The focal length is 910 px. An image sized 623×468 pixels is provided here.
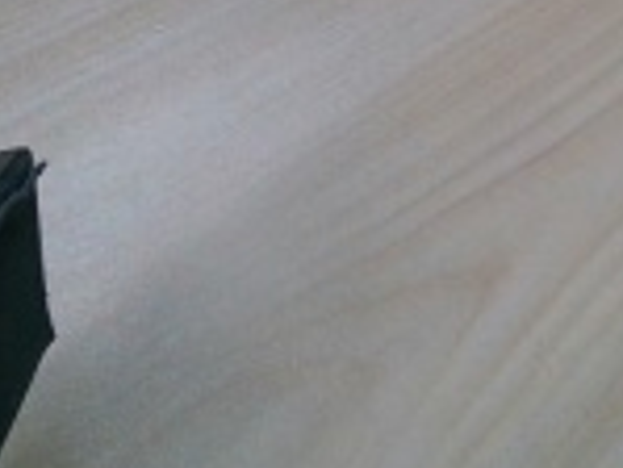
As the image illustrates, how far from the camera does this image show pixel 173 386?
136 mm

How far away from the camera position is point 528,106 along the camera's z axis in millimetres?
174

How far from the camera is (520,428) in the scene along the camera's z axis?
0.149m

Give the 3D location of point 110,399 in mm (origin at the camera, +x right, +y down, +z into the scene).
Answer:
(-29, 24, 132)

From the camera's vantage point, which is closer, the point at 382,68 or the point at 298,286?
the point at 298,286

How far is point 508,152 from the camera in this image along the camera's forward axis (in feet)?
0.554

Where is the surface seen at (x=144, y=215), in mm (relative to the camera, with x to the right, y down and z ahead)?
(-27, -3, 144)

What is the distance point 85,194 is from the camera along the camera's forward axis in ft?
0.468

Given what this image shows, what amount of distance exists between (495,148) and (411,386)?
0.049 m

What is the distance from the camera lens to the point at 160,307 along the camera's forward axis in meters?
0.139

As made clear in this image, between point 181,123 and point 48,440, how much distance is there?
5.5 cm

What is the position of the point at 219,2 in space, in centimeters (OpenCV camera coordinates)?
(-1.7, -4.3, 16.4)

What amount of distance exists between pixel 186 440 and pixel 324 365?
24 mm

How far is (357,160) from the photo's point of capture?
159mm

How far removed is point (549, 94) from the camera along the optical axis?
177 mm

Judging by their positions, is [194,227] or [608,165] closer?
[194,227]

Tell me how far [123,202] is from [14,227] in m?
0.056

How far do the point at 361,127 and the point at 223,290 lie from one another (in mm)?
41

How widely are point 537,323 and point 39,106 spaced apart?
9.1 centimetres

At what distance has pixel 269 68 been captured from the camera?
0.161m

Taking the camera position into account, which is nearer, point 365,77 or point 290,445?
point 290,445
